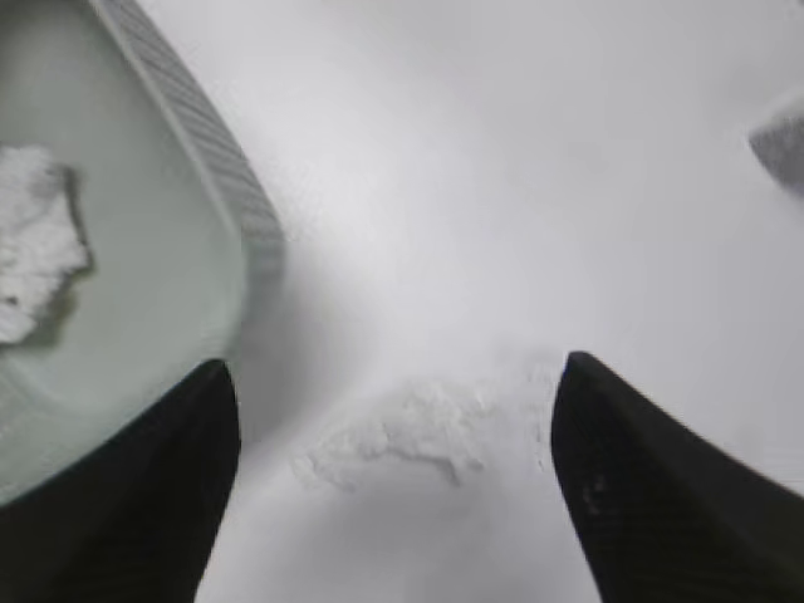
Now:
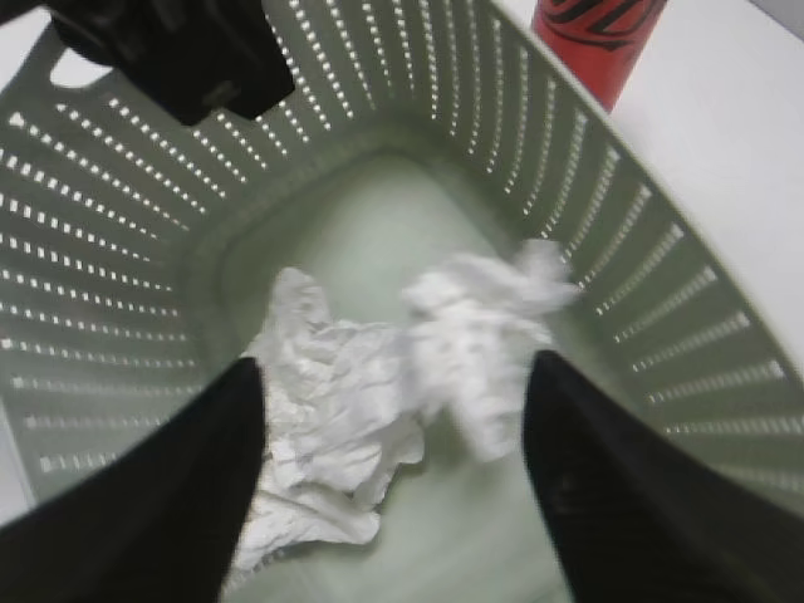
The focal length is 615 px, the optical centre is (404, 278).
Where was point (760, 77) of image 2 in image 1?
out of view
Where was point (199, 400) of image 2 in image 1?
on the gripper
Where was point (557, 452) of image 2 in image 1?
on the gripper
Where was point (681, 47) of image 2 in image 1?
out of view
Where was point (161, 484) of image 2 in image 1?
on the gripper
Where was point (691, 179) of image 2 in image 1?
out of view
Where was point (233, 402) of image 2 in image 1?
on the gripper
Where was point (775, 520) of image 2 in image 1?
on the gripper
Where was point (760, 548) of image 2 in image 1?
on the gripper
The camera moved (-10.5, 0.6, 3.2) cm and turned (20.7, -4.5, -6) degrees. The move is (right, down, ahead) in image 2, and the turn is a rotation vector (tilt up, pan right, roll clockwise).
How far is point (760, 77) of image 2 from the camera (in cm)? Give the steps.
In image 1: out of view, so can't triangulate
Depth ≈ 38.2 cm
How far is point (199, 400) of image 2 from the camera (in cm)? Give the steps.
In image 1: it moves with the camera, so can't triangulate
Depth ≈ 10.0 cm
